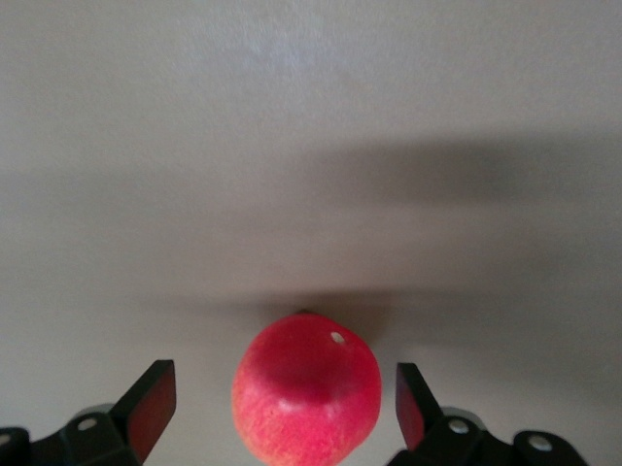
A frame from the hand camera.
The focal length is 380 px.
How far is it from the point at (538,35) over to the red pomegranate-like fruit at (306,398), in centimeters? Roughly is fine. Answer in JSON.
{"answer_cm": 19}
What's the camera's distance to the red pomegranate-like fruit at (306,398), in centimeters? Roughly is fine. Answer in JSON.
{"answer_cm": 17}
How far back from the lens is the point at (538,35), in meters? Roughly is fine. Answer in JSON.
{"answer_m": 0.16}
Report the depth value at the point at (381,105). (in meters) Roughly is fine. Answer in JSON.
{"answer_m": 0.18}
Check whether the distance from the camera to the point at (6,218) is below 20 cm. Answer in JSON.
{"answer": false}
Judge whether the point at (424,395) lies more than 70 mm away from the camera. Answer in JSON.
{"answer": true}
